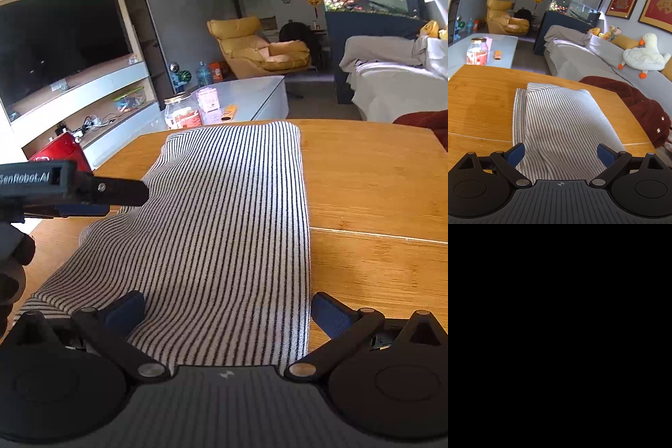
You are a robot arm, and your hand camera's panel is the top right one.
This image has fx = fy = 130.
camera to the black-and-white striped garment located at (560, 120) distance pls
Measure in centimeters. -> Close to 21.2 cm.
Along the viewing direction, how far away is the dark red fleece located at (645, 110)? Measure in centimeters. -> 46.5 cm, roughly.
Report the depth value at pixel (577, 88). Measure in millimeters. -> Estimated at 413 mm.
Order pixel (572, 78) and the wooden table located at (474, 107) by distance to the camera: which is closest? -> the wooden table located at (474, 107)
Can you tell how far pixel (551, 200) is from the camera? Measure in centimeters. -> Maybe 4.6 cm.
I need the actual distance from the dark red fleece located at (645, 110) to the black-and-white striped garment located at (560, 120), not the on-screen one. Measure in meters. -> About 0.447 m, straight-line.
